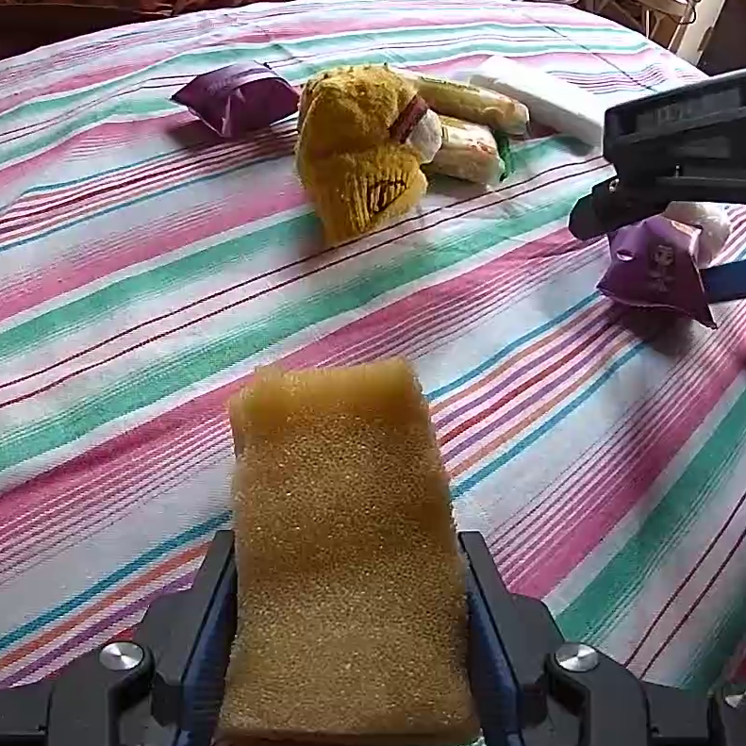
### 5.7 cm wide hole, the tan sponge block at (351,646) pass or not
Yes

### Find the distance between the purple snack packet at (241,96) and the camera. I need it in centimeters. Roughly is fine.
It's 26 cm away.

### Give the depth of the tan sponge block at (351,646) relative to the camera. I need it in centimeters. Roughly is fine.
It's 9 cm away.

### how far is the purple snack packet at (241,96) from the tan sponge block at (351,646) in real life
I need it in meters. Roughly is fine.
Roughly 0.26 m.

